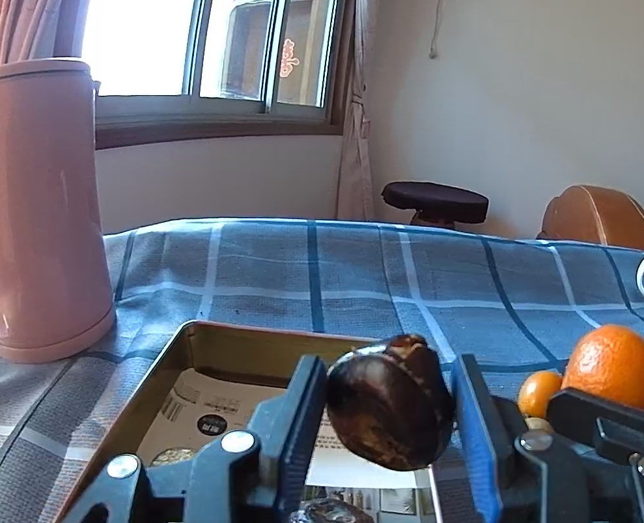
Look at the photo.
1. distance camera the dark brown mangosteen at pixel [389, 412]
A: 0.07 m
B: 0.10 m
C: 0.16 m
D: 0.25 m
B
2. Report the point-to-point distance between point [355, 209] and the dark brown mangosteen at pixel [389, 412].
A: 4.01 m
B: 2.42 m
B
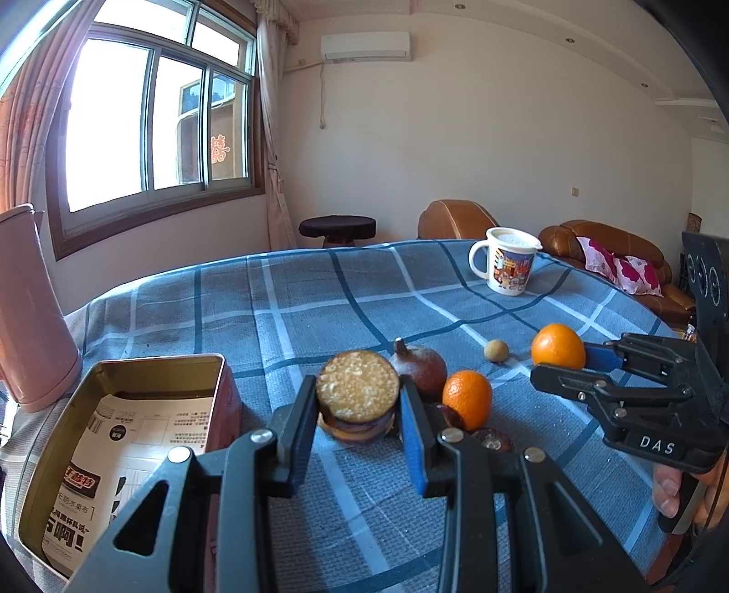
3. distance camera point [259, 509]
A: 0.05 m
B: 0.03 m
A
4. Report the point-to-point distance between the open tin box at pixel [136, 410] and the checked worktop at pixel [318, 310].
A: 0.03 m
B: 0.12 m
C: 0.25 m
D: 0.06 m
C
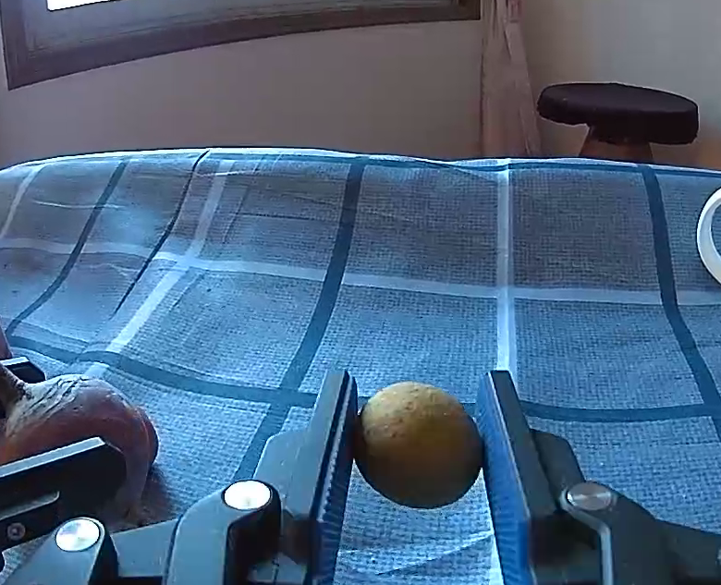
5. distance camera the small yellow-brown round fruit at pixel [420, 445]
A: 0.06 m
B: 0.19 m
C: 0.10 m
C
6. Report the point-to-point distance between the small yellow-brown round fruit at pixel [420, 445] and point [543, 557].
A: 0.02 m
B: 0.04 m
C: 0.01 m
B
